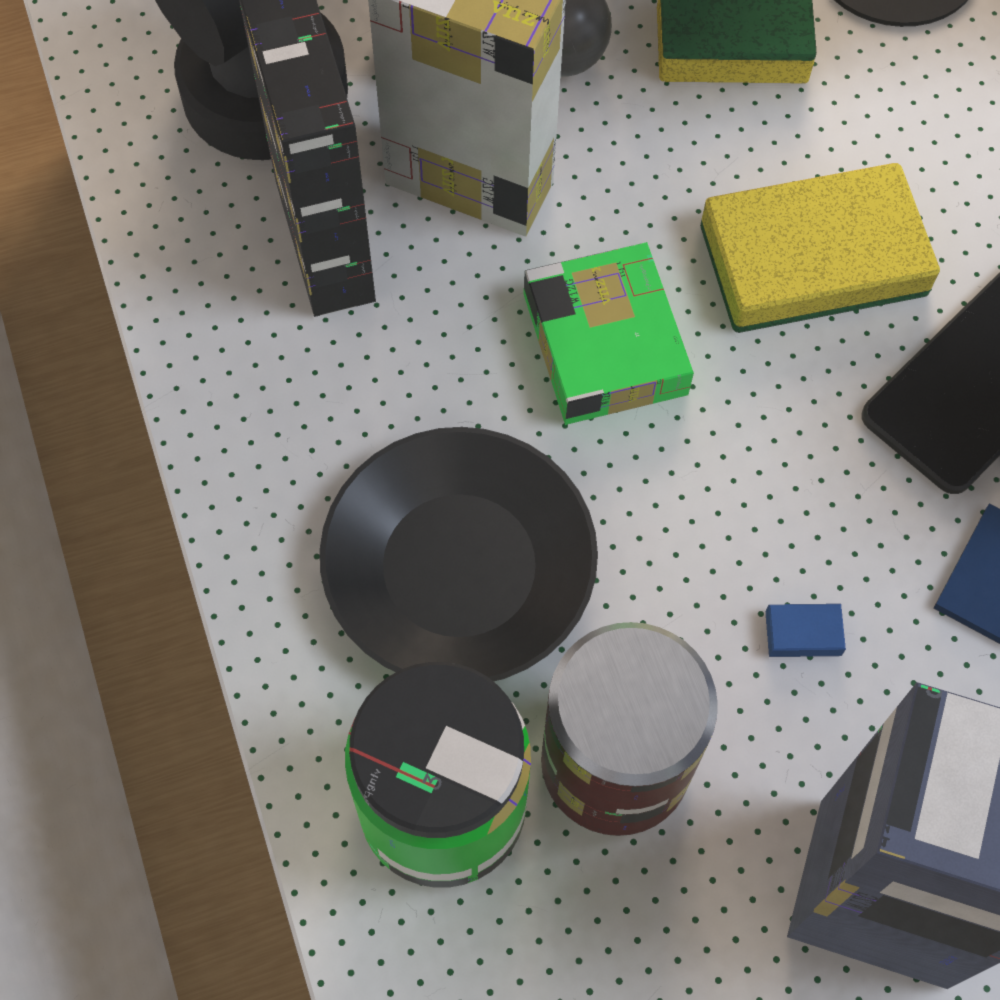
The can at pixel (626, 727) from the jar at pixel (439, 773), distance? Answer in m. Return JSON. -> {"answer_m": 0.08}
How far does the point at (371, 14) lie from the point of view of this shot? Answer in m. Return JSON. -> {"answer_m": 0.83}
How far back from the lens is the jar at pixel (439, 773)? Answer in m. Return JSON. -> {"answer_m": 0.71}
